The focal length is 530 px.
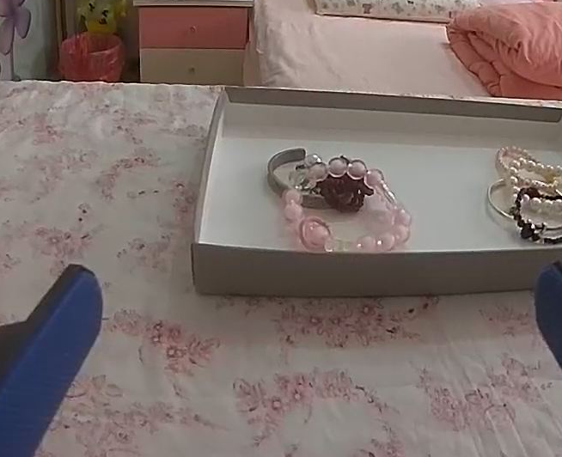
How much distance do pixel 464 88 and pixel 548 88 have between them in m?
0.244

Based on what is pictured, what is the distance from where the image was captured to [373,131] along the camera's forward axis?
44.1 centimetres

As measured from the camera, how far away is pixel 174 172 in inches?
15.06

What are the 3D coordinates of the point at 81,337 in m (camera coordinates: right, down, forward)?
(-0.040, 0.023, 0.101)

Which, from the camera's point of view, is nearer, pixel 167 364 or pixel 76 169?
pixel 167 364

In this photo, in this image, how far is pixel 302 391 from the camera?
240 millimetres

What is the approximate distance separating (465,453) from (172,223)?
0.218m

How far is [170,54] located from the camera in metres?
1.968

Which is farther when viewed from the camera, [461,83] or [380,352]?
[461,83]

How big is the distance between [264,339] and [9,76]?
175.4 centimetres

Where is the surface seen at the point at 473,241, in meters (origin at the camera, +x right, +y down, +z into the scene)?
(0.126, 0.012, 0.332)

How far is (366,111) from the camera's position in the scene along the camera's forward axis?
436 mm

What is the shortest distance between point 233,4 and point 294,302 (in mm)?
1816

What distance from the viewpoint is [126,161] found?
386 mm

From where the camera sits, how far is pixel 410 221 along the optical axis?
34.5 centimetres

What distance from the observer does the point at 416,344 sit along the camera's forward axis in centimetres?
26.4

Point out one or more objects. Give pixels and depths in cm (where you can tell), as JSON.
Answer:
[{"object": "silver cuff", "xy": [283, 166], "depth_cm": 39.0}, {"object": "pearl bracelet", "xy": [536, 169]}, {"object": "pink bead bracelet", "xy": [347, 220]}, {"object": "thin silver bangle", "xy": [498, 197]}, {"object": "tray", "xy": [435, 274], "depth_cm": 27.6}, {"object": "black bead bracelet", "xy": [546, 213]}]

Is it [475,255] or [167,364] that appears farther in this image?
[475,255]
